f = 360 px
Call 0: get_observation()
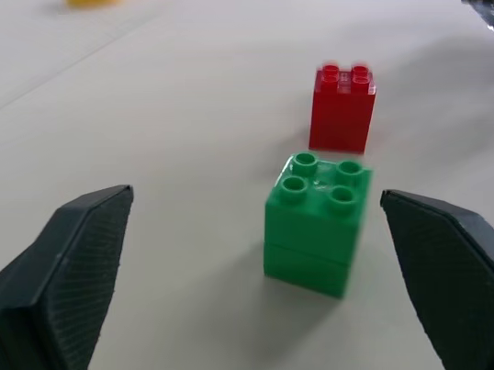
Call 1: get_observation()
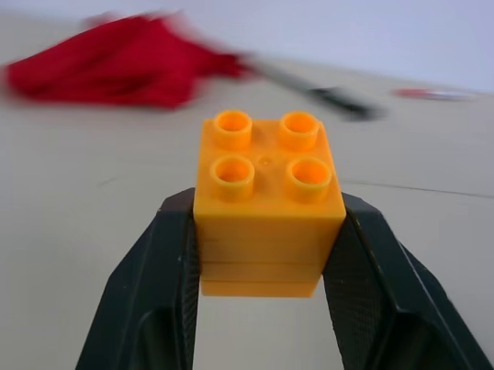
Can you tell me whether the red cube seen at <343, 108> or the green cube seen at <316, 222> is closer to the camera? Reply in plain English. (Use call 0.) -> Measured from the camera, the closer of the red cube seen at <343, 108> and the green cube seen at <316, 222> is the green cube.
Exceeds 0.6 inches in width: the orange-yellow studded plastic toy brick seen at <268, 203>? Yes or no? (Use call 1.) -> Yes.
